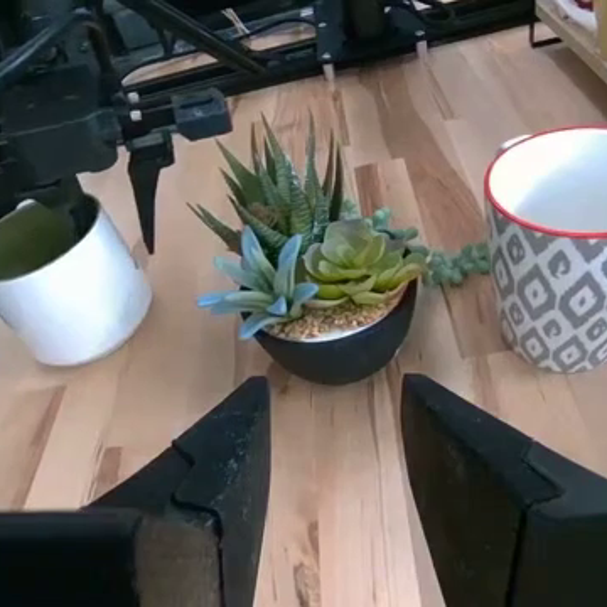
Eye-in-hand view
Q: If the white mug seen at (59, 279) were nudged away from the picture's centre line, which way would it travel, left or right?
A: left
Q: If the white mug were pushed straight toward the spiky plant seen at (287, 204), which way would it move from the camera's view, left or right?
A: right
